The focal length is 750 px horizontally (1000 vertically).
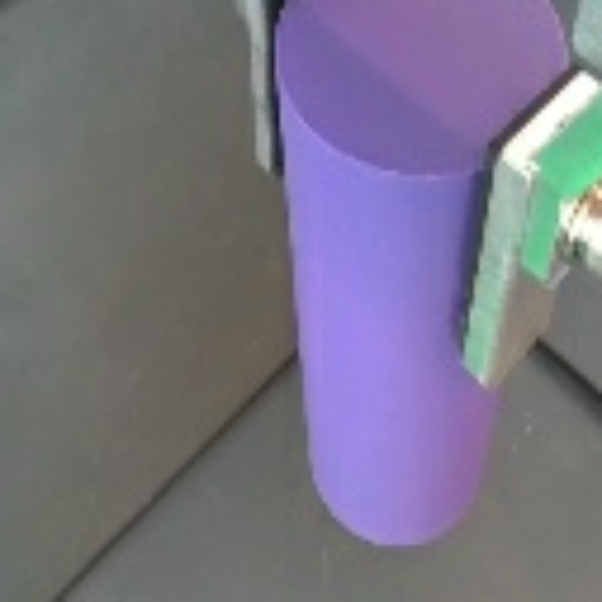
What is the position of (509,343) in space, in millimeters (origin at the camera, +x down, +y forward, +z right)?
(6, 138, 39)

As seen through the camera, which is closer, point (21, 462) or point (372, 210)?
point (372, 210)

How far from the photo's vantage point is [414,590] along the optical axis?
0.406 m

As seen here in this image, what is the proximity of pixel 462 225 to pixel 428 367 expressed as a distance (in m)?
0.031

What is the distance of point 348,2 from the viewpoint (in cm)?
14.6

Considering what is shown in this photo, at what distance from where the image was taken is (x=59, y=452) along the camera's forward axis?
1.345 ft

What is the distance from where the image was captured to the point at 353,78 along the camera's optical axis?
0.136 meters

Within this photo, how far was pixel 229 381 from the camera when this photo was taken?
45.7cm

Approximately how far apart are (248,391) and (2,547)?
0.504 feet

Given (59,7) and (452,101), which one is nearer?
(452,101)

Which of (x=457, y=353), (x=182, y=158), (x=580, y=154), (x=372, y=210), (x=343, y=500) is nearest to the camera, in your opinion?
(x=580, y=154)

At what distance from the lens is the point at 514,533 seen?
41.7 centimetres

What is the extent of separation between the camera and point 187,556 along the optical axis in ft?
1.393

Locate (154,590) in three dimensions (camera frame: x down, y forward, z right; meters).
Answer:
(0.123, 0.417, -0.083)

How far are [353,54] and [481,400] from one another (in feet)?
0.220

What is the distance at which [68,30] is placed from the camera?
0.407m

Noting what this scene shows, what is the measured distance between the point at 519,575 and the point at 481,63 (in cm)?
32.1

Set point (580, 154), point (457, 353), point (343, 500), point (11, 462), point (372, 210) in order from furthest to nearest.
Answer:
point (11, 462), point (343, 500), point (457, 353), point (372, 210), point (580, 154)

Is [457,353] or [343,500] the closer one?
[457,353]

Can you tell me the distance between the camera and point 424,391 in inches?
6.21

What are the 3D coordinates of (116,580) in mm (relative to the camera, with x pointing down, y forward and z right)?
(120, 421, -105)

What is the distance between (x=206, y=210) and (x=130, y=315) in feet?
0.210
